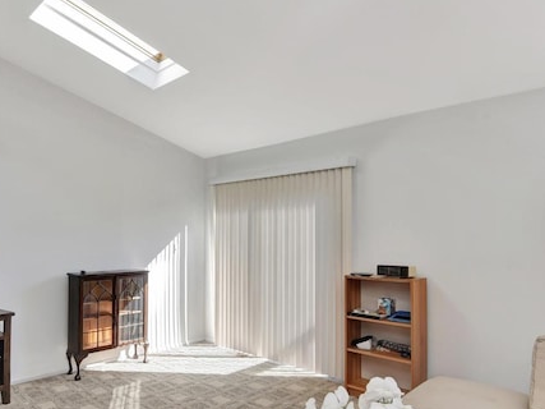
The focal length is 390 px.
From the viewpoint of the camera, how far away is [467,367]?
3.19m

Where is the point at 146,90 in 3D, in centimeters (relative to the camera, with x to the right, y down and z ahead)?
(-122, -109, 369)

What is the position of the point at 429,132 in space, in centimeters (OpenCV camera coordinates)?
(130, -60, 351)

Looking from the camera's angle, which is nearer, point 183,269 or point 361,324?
point 361,324

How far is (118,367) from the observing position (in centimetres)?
393

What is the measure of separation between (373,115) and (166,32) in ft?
6.35

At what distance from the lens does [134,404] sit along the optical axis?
10.0 feet

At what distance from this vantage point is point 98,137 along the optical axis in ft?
13.6

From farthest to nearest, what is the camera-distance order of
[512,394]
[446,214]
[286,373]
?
[286,373] > [446,214] > [512,394]

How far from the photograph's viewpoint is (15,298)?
133 inches

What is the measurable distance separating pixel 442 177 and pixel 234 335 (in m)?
2.96

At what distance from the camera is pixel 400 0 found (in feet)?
7.76

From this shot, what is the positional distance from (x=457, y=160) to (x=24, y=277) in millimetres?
3975

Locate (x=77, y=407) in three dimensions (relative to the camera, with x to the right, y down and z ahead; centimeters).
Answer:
(-159, 165, 293)

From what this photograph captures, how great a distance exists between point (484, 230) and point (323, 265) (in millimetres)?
1458

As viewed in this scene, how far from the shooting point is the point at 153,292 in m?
4.56

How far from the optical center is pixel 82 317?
357cm

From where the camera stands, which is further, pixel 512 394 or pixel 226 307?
pixel 226 307

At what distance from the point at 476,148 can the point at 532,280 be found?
3.42ft

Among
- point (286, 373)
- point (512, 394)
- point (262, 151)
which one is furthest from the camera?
point (262, 151)

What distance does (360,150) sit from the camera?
154 inches

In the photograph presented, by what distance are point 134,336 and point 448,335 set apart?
303 centimetres

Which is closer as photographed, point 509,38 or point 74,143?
point 509,38
